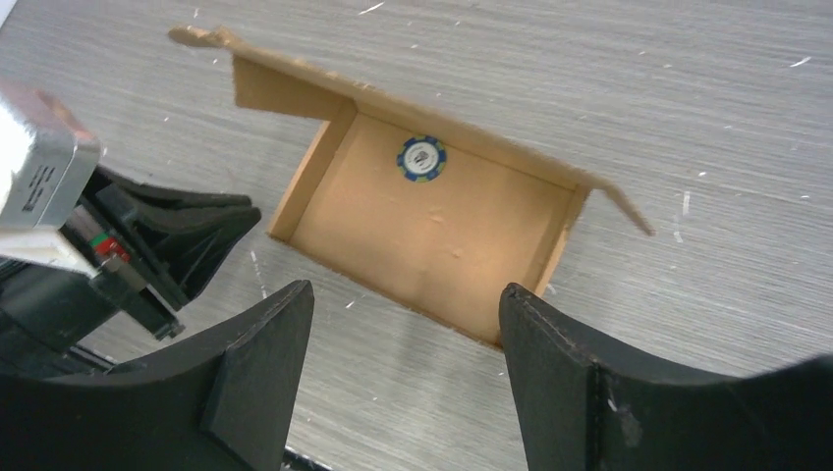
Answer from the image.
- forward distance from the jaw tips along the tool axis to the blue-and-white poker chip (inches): 7.4
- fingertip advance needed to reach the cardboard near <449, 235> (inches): 5.1
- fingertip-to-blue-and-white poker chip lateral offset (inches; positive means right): 0.4
